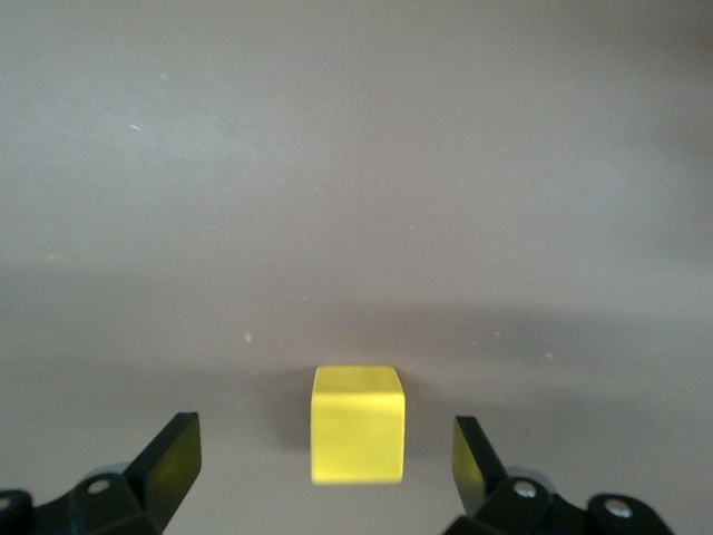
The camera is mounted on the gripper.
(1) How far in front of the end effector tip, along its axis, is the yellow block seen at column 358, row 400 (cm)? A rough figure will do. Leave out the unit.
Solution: 6
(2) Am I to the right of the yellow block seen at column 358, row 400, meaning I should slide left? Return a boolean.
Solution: false
